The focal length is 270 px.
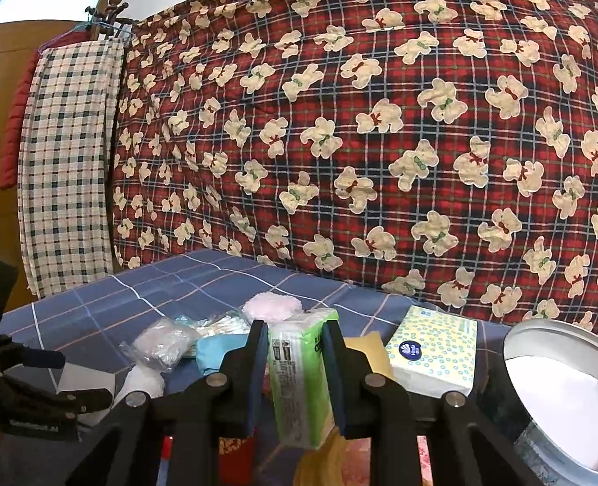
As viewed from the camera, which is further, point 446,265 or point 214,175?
point 214,175

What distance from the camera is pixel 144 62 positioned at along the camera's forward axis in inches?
25.07

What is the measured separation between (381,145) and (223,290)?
0.345m

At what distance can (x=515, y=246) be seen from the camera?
1.064 ft

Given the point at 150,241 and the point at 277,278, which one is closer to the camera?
the point at 277,278

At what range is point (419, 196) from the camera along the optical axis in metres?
0.382

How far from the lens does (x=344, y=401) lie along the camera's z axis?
7.1 centimetres

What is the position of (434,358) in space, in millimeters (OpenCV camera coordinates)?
(122, 101, 203)

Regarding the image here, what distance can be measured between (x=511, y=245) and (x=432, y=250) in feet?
0.454

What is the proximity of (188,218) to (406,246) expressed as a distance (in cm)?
56.0

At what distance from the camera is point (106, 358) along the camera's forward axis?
22.8 cm

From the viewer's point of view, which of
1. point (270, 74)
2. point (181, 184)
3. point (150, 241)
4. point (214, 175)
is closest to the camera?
point (270, 74)

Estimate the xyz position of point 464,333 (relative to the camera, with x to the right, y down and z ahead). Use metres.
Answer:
(0.178, 0.094, 0.237)

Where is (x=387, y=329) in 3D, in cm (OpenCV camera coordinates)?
(12.2, 11.8, 34.4)

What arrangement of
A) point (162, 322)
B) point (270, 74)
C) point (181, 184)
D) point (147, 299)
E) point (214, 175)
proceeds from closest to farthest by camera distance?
point (162, 322) → point (147, 299) → point (270, 74) → point (214, 175) → point (181, 184)

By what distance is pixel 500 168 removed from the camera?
1.013 feet

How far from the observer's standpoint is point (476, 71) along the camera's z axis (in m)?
0.279

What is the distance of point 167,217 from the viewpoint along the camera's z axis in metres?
0.726

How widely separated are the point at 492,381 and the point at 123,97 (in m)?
1.177

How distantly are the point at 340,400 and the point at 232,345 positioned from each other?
209 millimetres

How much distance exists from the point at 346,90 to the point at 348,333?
1.212ft

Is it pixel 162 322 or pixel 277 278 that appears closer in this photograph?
pixel 162 322

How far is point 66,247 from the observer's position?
70.7cm
